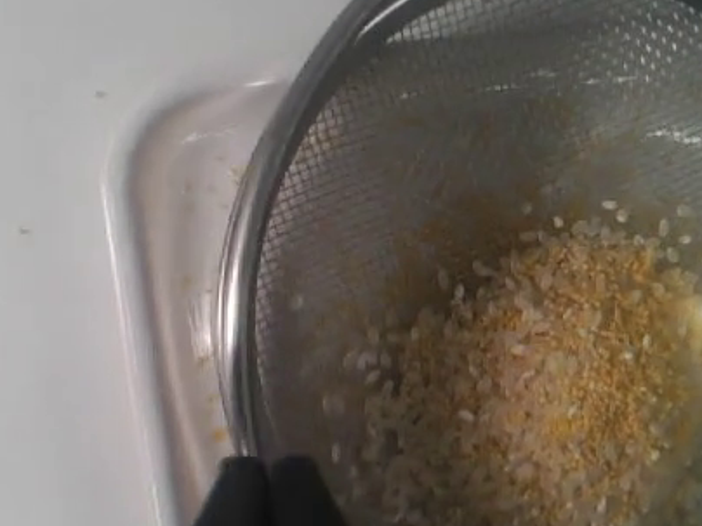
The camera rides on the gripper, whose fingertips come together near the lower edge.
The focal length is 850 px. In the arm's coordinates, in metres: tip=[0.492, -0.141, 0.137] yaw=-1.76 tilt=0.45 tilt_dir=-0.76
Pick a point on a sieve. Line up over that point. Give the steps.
Sieve: pixel (548, 63)
Spot straight below the gripper: (159, 420)
Error right in the image ≈ 0.090 m
Error up in the image ≈ 0.089 m
Image right, in the arm's axes = (cos(yaw), sin(yaw)) = (cos(-1.76), sin(-1.76)) = (-0.188, -0.982)
Image up, in the arm's axes = (-sin(yaw), cos(yaw)) = (0.982, -0.188)
Move = error right × image right + error up × image up = 0.090 × (-0.188, -0.982) + 0.089 × (0.982, -0.188) = (0.070, -0.105) m
New position = tip + move = (0.492, -0.141) + (0.070, -0.105) = (0.562, -0.246) m
Distance to move = √(0.070² + (-0.105)²) = 0.126 m
Lined up to begin with (within 0.02 m)? 0.126 ≥ 0.02, so no
